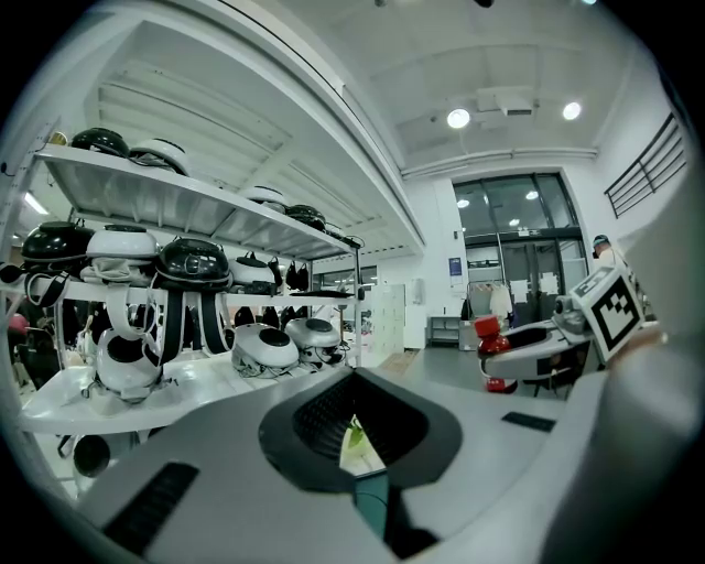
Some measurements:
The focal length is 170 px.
[request] Where along the depth axis is the point at column 472, row 295, counting from the camera?
[reply] 3.58 m
[request] What distance separates the point at column 249, row 249 from the camera?
[reply] 1.19 m
[request] Which one is less deep in the scene, the point at column 365, row 347 or the point at column 430, row 331?
[reply] the point at column 430, row 331
[request] From the camera's point of view, how much farther is the point at column 367, row 343 than the point at column 420, row 295?
[reply] 0.82 m
[request] Please report the distance between the lens and the point at column 416, row 307.
[reply] 3.93 m
